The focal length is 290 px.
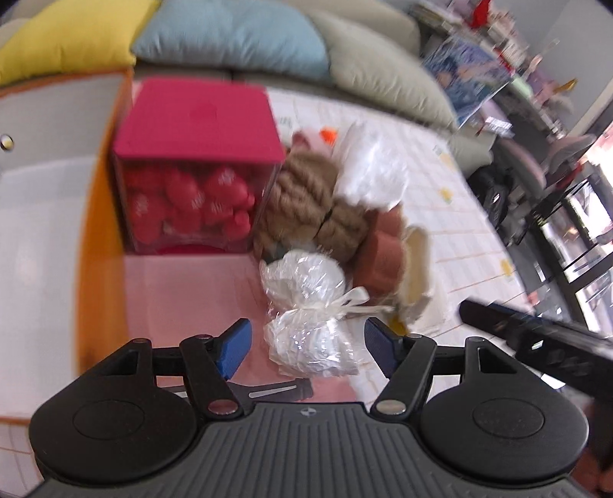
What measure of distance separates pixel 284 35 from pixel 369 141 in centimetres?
38.0

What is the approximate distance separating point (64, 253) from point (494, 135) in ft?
4.426

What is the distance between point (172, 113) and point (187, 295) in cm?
15.3

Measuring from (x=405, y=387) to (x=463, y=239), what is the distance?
46.4cm

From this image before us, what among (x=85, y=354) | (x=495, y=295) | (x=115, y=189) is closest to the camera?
(x=85, y=354)

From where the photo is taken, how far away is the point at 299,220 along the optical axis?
0.878 feet

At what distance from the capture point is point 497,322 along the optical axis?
0.467ft

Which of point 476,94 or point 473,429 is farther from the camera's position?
point 476,94

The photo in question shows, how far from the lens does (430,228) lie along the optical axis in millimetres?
426

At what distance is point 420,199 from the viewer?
1.513 feet

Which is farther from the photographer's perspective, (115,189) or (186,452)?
(115,189)

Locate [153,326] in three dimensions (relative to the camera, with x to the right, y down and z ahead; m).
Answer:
(-0.129, 0.058, 0.208)

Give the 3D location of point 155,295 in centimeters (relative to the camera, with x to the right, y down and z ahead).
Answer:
(-13.2, 3.4, 22.2)

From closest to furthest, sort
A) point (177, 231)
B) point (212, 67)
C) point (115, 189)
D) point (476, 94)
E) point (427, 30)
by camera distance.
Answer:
1. point (115, 189)
2. point (177, 231)
3. point (212, 67)
4. point (476, 94)
5. point (427, 30)

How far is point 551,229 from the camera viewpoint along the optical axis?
1.597 meters

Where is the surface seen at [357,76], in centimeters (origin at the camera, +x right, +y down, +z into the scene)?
(10.9, -40.0, 53.6)

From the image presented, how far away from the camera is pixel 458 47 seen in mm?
739

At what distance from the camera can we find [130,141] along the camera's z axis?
5.85 inches

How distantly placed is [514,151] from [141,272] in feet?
5.714

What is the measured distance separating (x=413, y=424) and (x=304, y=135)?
342 millimetres

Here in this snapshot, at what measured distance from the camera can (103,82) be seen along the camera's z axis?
191 millimetres

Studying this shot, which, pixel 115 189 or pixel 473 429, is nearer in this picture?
pixel 473 429

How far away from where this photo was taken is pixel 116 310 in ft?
0.538
